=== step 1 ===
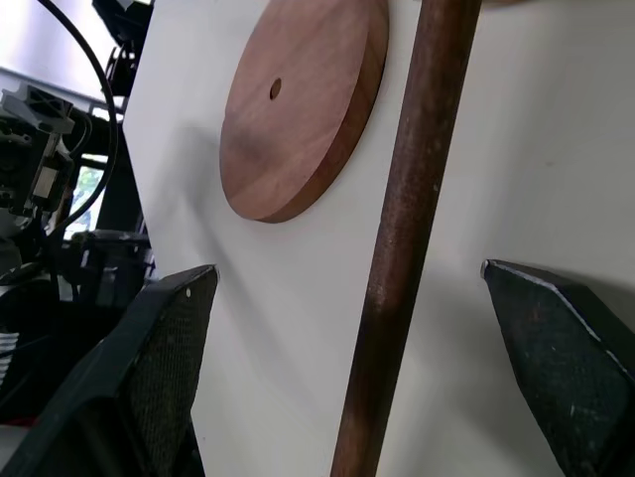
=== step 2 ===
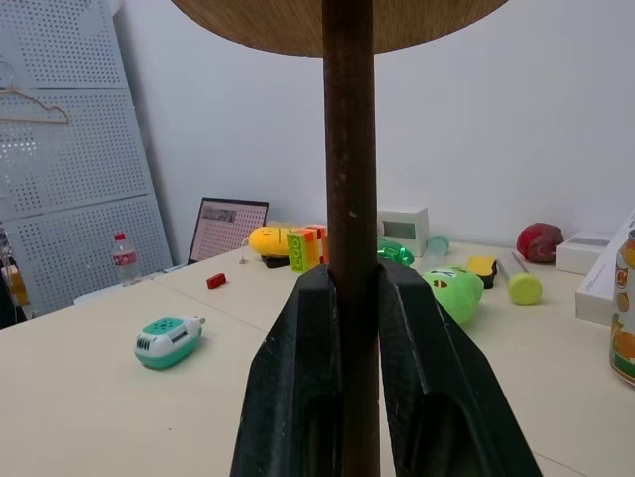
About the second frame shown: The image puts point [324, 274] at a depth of eighty-nine millimetres.
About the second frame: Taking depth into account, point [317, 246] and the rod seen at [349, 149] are five hundred eighty-two millimetres apart.
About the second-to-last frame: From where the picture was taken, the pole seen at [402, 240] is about seventy-eight millimetres away.
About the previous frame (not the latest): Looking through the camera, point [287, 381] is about one hundred sixty-one millimetres away.
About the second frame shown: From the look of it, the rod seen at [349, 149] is eighty-seven millimetres from the camera.
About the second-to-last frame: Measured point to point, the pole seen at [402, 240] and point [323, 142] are eighty-eight millimetres apart.
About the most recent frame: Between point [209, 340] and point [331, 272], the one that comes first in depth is point [331, 272].
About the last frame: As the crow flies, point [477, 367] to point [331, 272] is thirty-nine millimetres.
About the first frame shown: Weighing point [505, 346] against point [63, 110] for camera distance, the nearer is point [505, 346].
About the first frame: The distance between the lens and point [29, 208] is two hundred twenty-four millimetres.
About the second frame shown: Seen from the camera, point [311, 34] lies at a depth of one hundred twenty-two millimetres.
